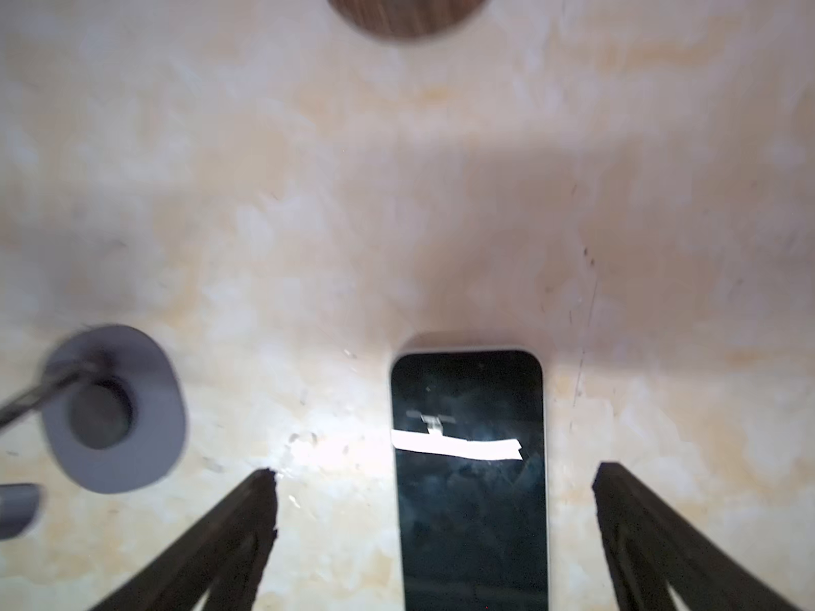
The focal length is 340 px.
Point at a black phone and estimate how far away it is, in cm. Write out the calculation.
Pixel: (470, 478)
Edge pixels: (397, 483), (545, 480)
Size in pixels = sqrt((545 - 397)^2 + (483 - 480)^2) = 148 px
True size: about 7.2 cm
Depth = focal length * true size / size in pixels = 340 * 7.2 / 148 = 16.5 cm
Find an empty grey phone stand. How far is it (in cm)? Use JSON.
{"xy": [115, 409], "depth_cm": 17.3}
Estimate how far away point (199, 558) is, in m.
0.063
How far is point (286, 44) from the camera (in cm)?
16.1
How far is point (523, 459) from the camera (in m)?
0.163
